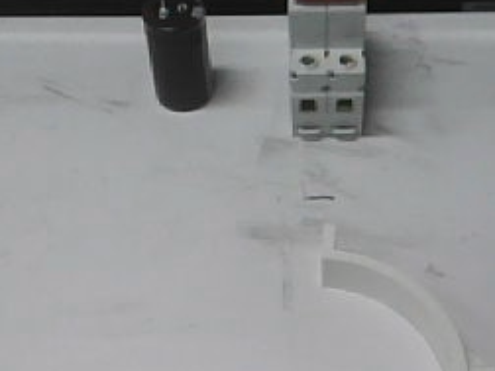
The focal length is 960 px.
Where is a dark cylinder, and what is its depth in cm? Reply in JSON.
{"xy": [173, 16], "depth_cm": 45.7}
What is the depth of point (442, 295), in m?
0.425
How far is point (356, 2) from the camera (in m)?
0.435
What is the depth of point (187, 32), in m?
0.458
